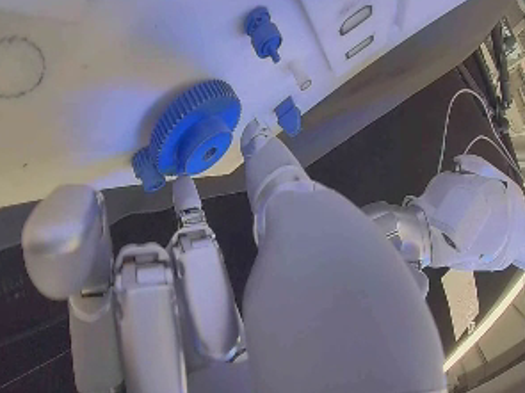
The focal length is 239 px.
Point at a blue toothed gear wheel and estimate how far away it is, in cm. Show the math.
Location: (202, 129)
Edge pixels: (157, 169), (234, 93)
Apparent size = sqrt((234 - 157)^2 + (169 - 93)^2) = 108 px
Real size ≈ 6.0 cm
Distance from the camera = focal length * real size / apparent size = 239 * 6.0 / 108 = 13.3 cm
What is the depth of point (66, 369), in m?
0.43
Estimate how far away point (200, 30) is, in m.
0.09
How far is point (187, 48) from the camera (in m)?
0.10
